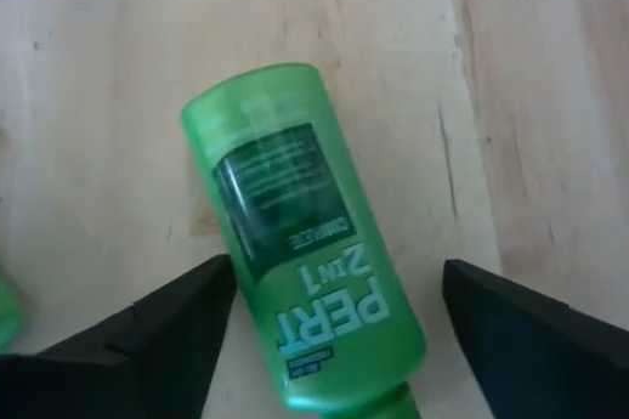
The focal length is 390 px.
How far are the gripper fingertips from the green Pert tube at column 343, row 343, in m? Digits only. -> 0.030
